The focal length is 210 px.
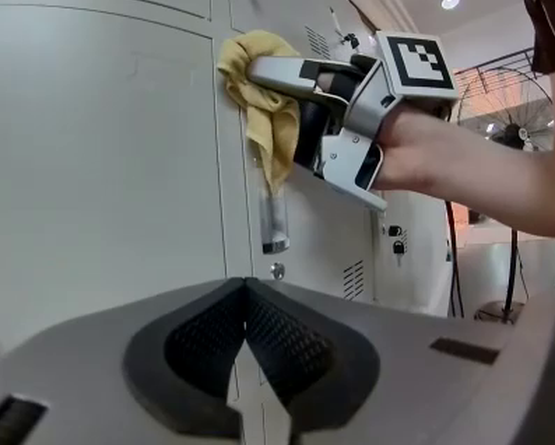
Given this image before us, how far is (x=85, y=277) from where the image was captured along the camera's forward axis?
12.0 cm

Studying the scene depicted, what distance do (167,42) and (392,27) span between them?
5277 mm

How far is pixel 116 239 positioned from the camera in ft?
0.443

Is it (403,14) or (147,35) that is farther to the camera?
(403,14)

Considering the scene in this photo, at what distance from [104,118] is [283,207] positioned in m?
0.207

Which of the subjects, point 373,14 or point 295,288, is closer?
point 295,288

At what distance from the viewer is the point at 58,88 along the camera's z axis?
3.49 inches

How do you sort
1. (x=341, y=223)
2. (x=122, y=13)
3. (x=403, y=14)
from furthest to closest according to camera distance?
(x=403, y=14) > (x=341, y=223) > (x=122, y=13)

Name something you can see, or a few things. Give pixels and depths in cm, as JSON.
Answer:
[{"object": "cloth", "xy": [266, 101], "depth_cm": 18.8}]

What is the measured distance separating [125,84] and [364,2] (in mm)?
4805

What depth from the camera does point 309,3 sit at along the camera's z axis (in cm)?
32.8

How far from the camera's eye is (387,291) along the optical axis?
48.1 centimetres

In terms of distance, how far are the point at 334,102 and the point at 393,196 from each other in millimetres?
408

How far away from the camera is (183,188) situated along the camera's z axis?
0.171m

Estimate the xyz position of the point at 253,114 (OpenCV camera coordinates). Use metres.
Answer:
(-0.023, -0.113, 0.202)

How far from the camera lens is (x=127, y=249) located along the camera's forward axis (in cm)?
14.1

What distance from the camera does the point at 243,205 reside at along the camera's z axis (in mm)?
216

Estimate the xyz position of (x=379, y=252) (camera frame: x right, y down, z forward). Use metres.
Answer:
(0.211, 0.066, 0.437)
